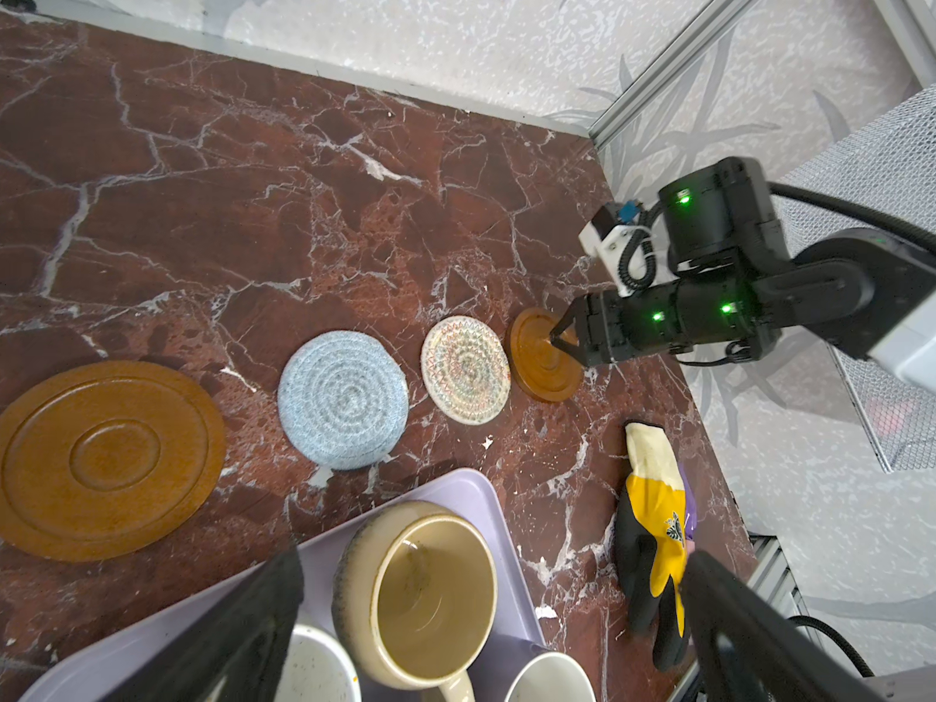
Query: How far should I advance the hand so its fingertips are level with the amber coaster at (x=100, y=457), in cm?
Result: Around 12.6 cm.
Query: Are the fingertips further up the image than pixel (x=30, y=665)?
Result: Yes.
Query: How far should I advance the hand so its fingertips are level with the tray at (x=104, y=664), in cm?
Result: Around 6.1 cm.
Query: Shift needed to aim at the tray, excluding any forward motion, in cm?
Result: 21.0 cm left, 15.2 cm down.
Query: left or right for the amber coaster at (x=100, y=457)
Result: Left.
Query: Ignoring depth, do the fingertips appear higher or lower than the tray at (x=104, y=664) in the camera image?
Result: Higher.
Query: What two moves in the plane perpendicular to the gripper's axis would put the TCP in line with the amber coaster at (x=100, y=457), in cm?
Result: 23.2 cm left, 7.2 cm down.
